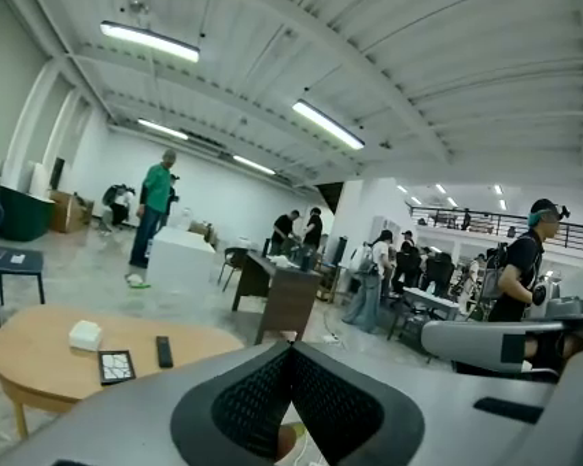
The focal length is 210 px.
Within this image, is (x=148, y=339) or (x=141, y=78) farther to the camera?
(x=141, y=78)

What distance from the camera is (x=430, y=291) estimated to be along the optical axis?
2.47m

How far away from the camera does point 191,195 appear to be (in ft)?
16.91

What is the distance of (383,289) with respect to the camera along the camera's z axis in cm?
351.7

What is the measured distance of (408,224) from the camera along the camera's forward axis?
4949 millimetres

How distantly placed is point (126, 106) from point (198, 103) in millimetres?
1814

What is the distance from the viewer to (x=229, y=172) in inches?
212.60

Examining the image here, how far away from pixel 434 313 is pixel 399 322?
545 mm

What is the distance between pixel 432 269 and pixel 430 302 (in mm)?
769

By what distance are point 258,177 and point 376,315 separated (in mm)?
4503

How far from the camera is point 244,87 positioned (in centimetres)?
265.3

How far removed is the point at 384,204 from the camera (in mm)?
4389

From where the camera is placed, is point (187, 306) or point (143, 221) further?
point (143, 221)

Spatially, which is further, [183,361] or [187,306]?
[187,306]

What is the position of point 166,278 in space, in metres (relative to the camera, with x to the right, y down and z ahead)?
(-1.472, 0.540, 2.171)

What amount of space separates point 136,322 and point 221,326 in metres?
1.19

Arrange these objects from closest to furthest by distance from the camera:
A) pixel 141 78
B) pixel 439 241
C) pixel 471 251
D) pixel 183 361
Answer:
pixel 183 361, pixel 141 78, pixel 471 251, pixel 439 241

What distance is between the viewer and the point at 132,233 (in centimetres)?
430.1

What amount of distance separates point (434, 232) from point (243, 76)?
18.314 feet

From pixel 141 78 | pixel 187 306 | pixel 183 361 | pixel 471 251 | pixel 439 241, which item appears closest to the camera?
pixel 183 361

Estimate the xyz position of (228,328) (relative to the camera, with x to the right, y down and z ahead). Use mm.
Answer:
(-604, 916, 1815)

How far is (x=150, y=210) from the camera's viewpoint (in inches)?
94.82

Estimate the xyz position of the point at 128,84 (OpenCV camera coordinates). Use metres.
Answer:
(-3.078, -2.860, 2.774)
